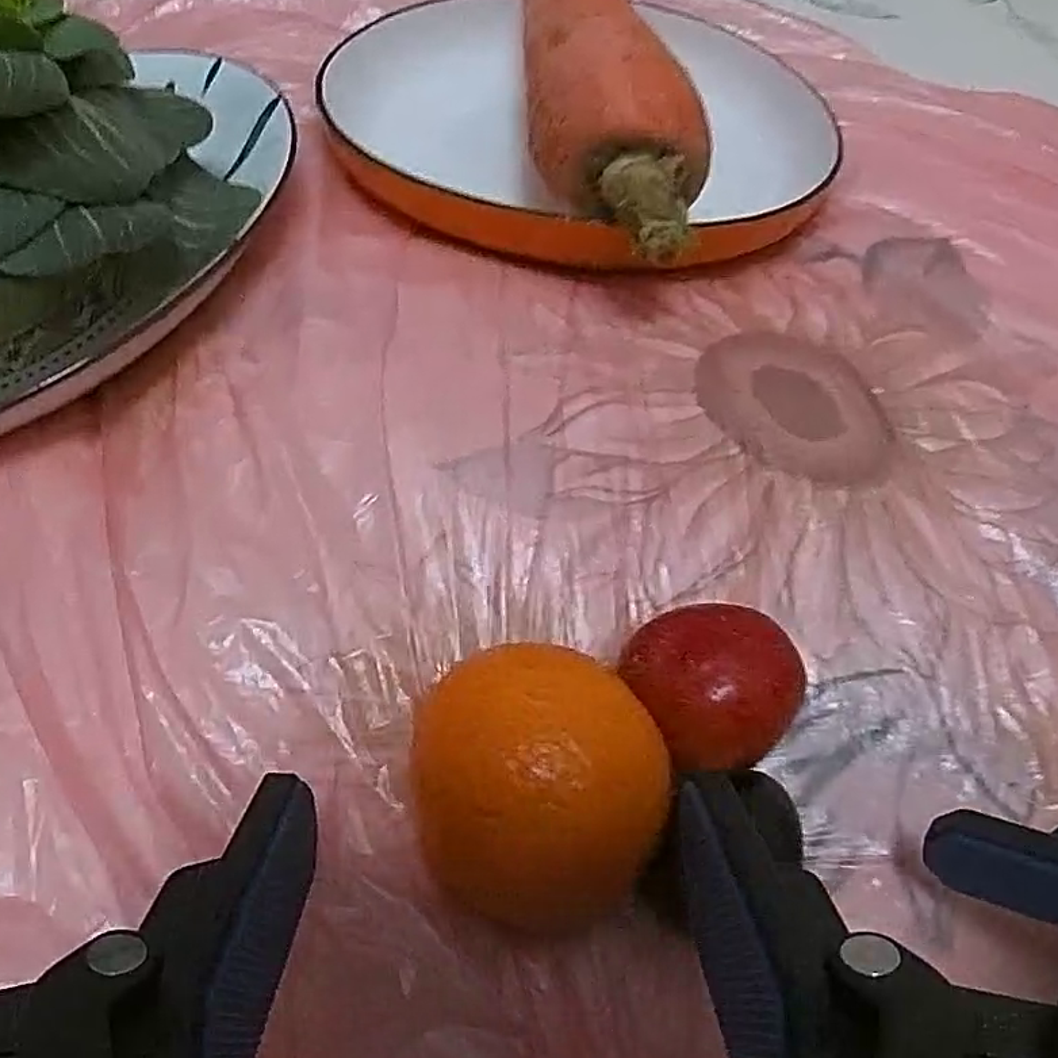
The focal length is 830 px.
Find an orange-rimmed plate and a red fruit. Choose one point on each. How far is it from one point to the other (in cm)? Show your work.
Orange-rimmed plate: pixel (430, 111), depth ≈ 23.7 cm
Red fruit: pixel (710, 682), depth ≈ 13.0 cm
Offset in the image plane ≈ 17.5 cm
Depth offset = 23.7 − 13.0 = 10.7 cm
Total distance = √(offset in the image plane² + depth offset²) = √(17.5² + 10.7²) = 20.5 cm
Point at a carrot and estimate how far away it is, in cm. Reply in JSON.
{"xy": [606, 84], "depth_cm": 18.2}
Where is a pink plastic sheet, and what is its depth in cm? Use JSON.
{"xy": [79, 612], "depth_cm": 14.8}
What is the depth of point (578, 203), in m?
0.195
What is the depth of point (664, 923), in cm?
12.9
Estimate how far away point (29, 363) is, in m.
0.169
